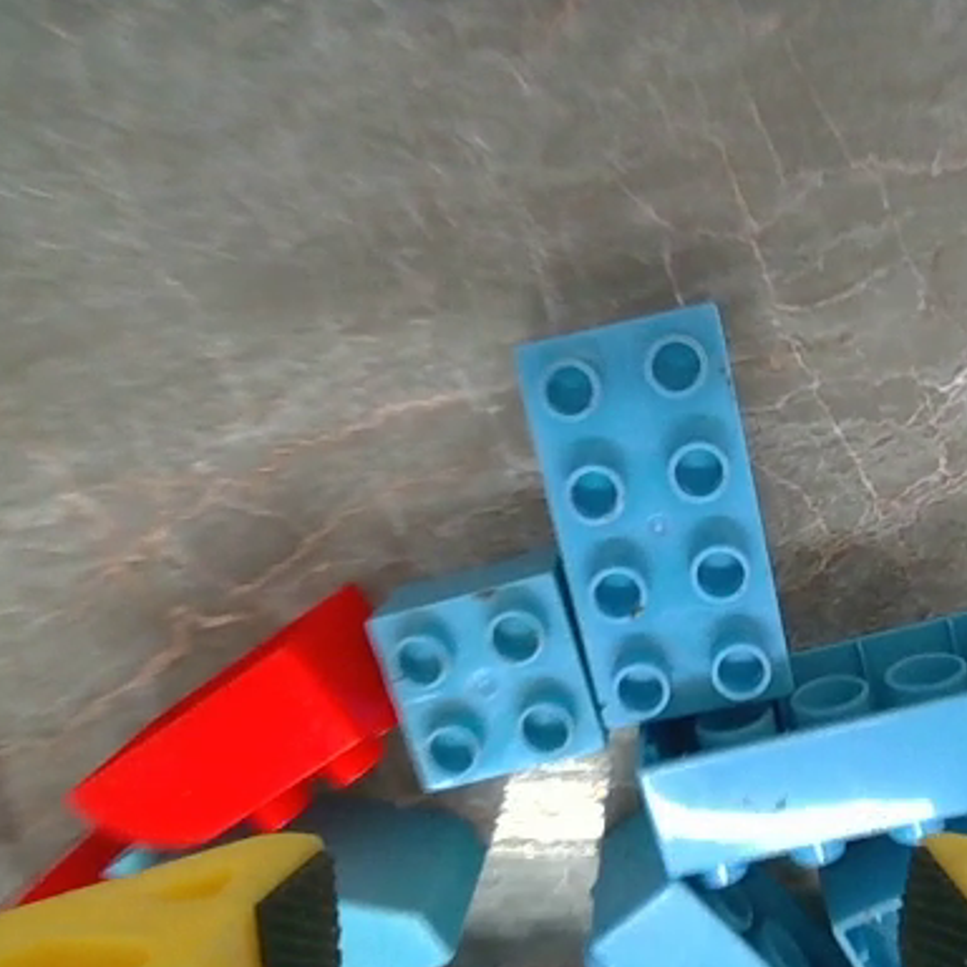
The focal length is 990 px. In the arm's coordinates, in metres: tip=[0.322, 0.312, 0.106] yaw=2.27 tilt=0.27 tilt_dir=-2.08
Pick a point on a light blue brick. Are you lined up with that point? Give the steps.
Light blue brick: at (915, 729)
Where the gripper would land: (656, 648)
Offset right in the picture ≈ 0.038 m
Offset up in the picture ≈ -0.009 m
Picture right, in the arm's axes = (cos(yaw), sin(yaw)) = (cos(2.27), sin(2.27)) = (-0.644, 0.765)
Picture up, in the arm's axes = (-sin(yaw), cos(yaw)) = (-0.765, -0.644)
Move = offset right * picture right + offset up * picture up = 0.038 * (-0.644, 0.765) + (-0.009) * (-0.765, -0.644) = (-0.018, 0.035) m
Target = tip + move = (0.322, 0.312) + (-0.018, 0.035) = (0.304, 0.347) m
Distance to move = sqrt((-0.018)^2 + 0.035^2) = 0.039 m
Lined up (within 0.02 m)? 0.039 >= 0.02, so no
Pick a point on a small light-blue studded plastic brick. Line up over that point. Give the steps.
Small light-blue studded plastic brick: at (630, 401)
Where the gripper would land: (656, 648)
Offset right in the picture ≈ -0.004 m
Offset up in the picture ≈ 0.039 m
Picture right, in the arm's axes = (cos(yaw), sin(yaw)) = (cos(2.27), sin(2.27)) = (-0.644, 0.765)
Picture up, in the arm's axes = (-sin(yaw), cos(yaw)) = (-0.765, -0.644)
Move = offset right * picture right + offset up * picture up = -0.004 * (-0.644, 0.765) + 0.039 * (-0.765, -0.644) = (-0.027, -0.028) m
Target = tip + move = (0.322, 0.312) + (-0.027, -0.028) = (0.295, 0.284) m
Distance to move = sqrt((-0.027)^2 + (-0.028)^2) = 0.039 m
Lined up to begin with (within 0.02 m)? 0.039 >= 0.02, so no
